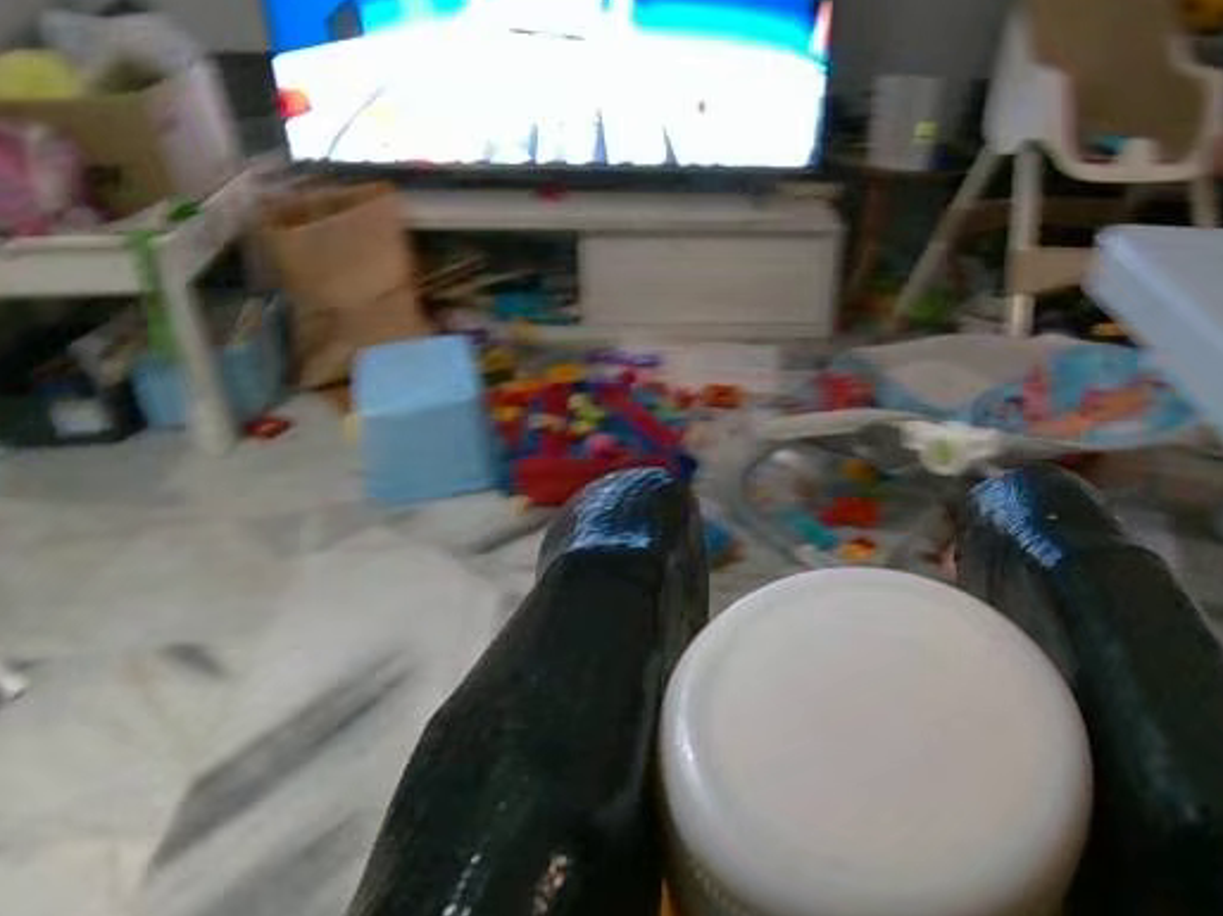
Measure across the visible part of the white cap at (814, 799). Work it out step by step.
True span: about 2.7 cm
Endpoints: (665, 799), (1090, 799)
Span in the image = 1090 - 665 = 425 px
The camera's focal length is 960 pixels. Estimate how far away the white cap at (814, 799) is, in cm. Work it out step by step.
Depth = focal length * true span / span in the image = 960 * 2.7 / 425 = 6.1 cm
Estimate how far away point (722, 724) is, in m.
0.064
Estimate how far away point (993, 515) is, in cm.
9.0
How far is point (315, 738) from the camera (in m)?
1.185
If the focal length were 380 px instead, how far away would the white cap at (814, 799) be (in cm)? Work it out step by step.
Depth = focal length * true span / span in the image = 380 * 2.7 / 425 = 2.4 cm
